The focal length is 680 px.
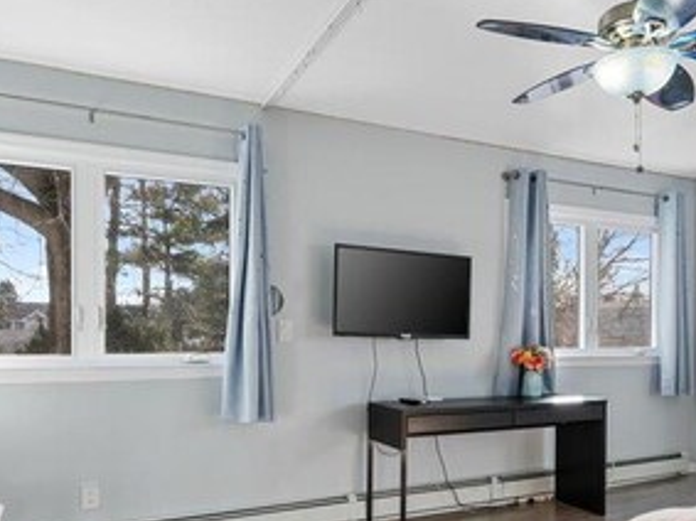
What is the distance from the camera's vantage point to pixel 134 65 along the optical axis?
3.67m

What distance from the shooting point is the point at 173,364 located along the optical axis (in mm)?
3792

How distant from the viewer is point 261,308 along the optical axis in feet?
12.3

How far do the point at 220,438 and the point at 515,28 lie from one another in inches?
103

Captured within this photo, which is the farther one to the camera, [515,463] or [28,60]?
[515,463]

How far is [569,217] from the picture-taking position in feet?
16.1

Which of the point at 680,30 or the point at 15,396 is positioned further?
the point at 15,396

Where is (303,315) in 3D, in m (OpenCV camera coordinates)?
(-0.23, 0.34, 4.06)

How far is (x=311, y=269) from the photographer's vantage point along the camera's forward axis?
161 inches

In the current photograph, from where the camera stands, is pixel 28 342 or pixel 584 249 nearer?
pixel 28 342

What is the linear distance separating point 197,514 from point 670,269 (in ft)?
12.3

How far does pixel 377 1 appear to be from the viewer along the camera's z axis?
112 inches

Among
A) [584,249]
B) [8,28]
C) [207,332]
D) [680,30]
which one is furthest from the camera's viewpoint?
[584,249]

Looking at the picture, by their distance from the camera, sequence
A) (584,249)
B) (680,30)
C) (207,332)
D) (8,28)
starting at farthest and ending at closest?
(584,249) > (207,332) > (8,28) > (680,30)

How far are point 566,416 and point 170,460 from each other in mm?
2272

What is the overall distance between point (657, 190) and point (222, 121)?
3.32 meters

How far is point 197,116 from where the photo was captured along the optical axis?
13.0ft

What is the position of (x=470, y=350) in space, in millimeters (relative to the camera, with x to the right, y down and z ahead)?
(829, 603, 4418)

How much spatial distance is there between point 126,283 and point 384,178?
1.60 meters

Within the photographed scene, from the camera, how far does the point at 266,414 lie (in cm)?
367

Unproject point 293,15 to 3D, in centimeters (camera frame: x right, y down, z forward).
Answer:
(-19, -98, 304)

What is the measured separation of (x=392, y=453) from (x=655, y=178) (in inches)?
121

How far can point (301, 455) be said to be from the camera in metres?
3.93
